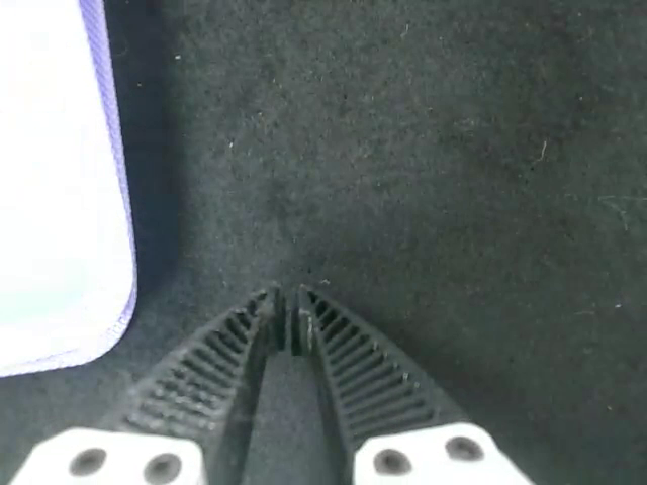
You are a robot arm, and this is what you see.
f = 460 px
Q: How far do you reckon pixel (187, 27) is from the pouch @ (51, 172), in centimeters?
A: 6.1
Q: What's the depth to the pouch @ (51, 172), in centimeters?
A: 13.7
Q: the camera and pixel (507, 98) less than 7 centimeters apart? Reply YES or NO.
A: NO
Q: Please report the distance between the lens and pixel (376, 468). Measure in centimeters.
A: 7.6
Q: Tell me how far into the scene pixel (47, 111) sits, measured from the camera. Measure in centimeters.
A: 13.7
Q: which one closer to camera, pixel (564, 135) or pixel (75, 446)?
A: pixel (75, 446)
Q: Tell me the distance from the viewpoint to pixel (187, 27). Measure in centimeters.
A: 14.6
